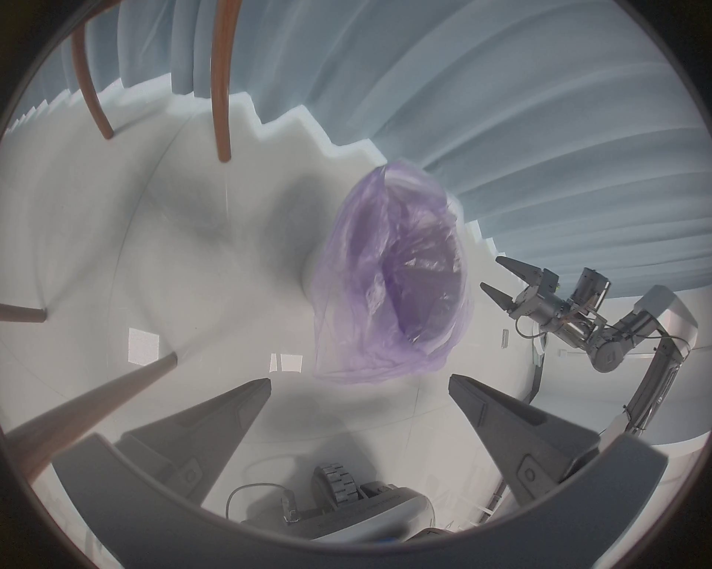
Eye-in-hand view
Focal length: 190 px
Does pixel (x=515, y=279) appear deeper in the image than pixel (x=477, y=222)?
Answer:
Yes
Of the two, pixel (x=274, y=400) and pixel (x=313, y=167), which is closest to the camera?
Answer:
That's pixel (x=274, y=400).
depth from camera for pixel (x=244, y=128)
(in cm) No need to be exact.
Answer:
Close to 34 cm.
